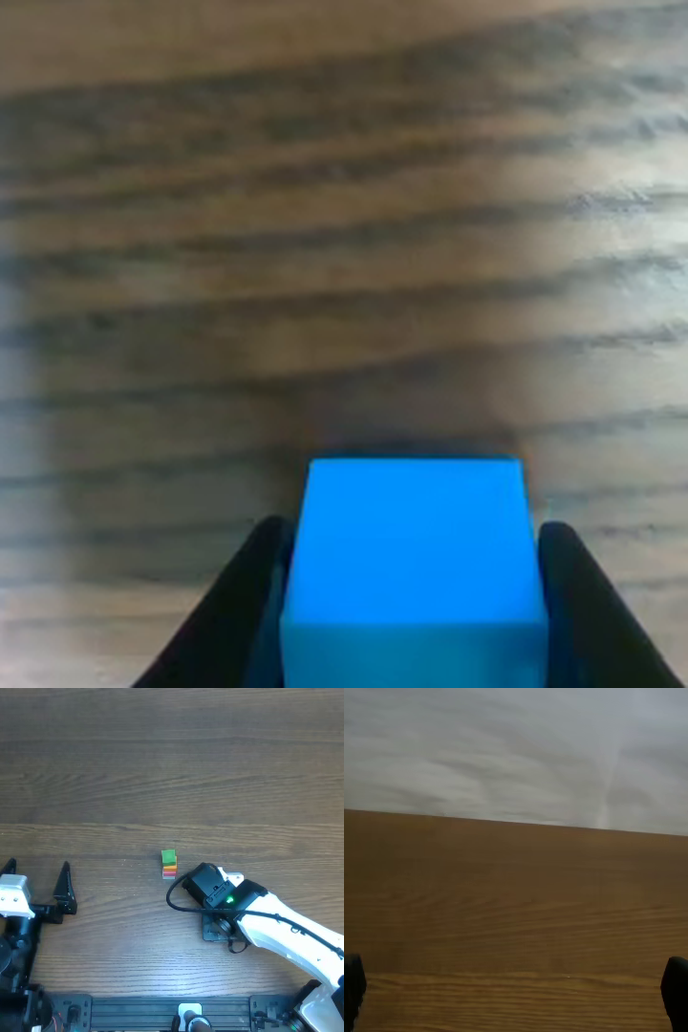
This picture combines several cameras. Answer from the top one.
nearer the camera, the point at [55, 599] or the point at [300, 205]: the point at [300, 205]
the blue cube located at [415, 594] depth (from camera): 7.7 cm
the point at [153, 155] depth value: 8.3 cm
excess range of the point at [534, 492] relative to the point at [399, 45]: 2.2 cm
